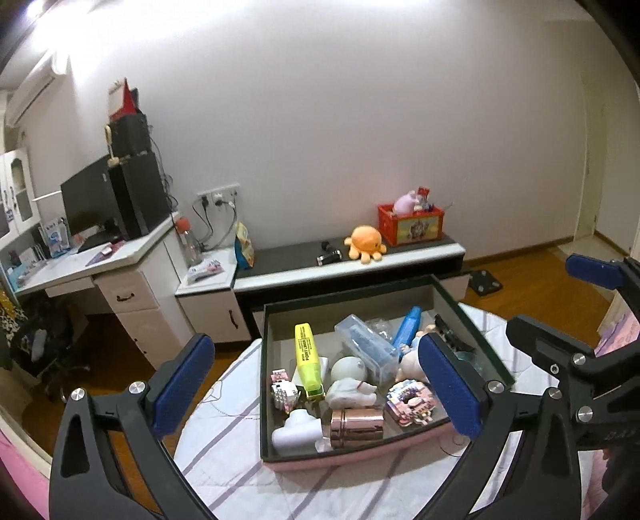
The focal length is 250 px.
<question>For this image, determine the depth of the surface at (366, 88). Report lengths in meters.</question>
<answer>1.016 meters</answer>
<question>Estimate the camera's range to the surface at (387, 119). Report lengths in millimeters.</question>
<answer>1108 millimeters</answer>
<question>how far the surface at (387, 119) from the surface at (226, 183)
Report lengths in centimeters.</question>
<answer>92.0 centimeters</answer>
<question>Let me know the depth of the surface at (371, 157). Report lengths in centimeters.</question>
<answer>120.6 centimeters</answer>
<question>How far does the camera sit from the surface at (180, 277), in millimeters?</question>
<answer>1120 millimeters</answer>
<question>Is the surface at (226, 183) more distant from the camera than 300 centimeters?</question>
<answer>No</answer>
